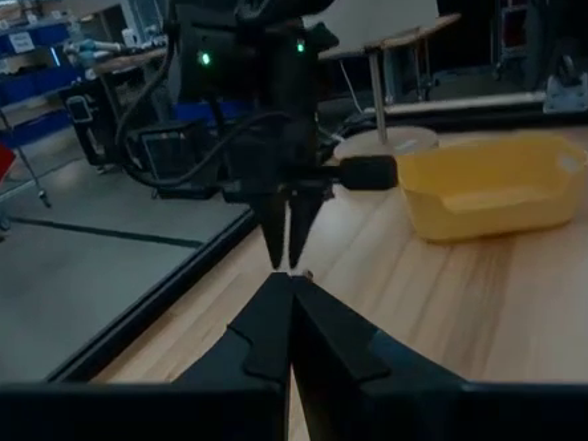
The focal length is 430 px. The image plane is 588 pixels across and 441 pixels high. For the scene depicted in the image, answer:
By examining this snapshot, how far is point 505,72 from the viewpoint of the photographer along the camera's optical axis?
324.3 centimetres

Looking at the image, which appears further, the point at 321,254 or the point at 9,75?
the point at 9,75

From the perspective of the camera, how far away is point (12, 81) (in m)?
3.443

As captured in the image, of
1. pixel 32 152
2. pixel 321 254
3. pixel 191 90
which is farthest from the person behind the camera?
pixel 32 152

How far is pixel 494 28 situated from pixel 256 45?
3343mm

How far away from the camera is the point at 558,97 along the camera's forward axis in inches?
25.64

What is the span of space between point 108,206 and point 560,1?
3188 mm

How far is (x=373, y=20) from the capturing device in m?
0.487

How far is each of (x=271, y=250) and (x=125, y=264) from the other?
6.850 feet

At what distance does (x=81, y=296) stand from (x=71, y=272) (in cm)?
34.2

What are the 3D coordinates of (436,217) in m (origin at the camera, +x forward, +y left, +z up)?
(0.409, -0.128, 0.003)

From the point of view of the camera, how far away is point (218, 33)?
13.43 inches

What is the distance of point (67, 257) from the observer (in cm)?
251.5

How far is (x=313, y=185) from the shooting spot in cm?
36.4

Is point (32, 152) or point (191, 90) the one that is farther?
point (32, 152)

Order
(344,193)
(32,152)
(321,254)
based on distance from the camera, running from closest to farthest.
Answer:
1. (321,254)
2. (344,193)
3. (32,152)

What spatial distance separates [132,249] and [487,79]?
2792 millimetres

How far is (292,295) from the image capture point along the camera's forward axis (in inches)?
3.58

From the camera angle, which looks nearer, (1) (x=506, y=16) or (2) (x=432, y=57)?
(1) (x=506, y=16)

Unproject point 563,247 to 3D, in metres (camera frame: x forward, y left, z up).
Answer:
(0.382, -0.223, -0.023)

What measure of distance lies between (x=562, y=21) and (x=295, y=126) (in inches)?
16.64

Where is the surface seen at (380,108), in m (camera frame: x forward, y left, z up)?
(0.589, -0.113, 0.150)

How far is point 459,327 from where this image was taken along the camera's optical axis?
1.058 feet
